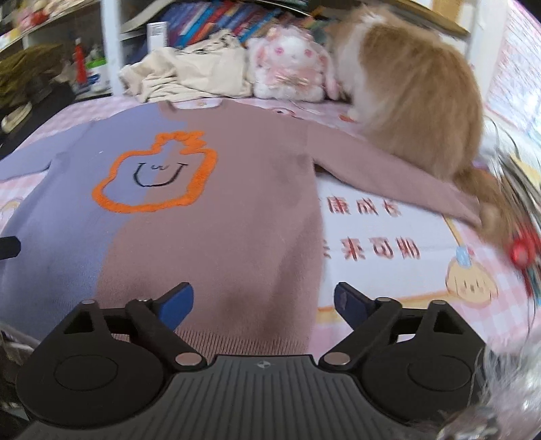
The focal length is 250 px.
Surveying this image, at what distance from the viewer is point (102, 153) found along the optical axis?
1.030 feet

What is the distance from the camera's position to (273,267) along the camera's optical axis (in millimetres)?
212

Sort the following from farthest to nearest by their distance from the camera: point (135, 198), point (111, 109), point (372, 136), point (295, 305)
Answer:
point (111, 109) > point (372, 136) > point (135, 198) > point (295, 305)

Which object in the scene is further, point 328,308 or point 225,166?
point 225,166

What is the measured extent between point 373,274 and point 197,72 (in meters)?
0.528

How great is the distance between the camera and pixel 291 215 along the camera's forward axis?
251 mm

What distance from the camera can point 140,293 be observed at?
0.182 m

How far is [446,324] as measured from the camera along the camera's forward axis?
6.8 centimetres

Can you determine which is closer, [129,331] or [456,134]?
[129,331]

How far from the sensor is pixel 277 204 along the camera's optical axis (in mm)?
260

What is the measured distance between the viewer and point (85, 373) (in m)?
0.042

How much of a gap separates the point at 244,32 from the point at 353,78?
0.308 metres

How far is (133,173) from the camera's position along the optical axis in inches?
11.14

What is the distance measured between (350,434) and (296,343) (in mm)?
143

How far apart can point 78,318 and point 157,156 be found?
0.285 metres

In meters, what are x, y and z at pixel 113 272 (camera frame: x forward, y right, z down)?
(0.189, -0.129, 0.040)

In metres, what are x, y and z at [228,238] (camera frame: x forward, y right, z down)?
(0.228, -0.031, 0.012)

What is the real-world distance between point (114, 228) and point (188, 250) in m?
0.083

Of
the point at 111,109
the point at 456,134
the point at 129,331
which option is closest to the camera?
the point at 129,331

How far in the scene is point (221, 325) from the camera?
0.174 m

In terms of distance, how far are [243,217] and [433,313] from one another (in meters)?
0.197

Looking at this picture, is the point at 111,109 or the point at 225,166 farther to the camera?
the point at 111,109

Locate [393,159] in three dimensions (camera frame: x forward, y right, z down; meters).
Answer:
(0.362, 0.212, -0.108)
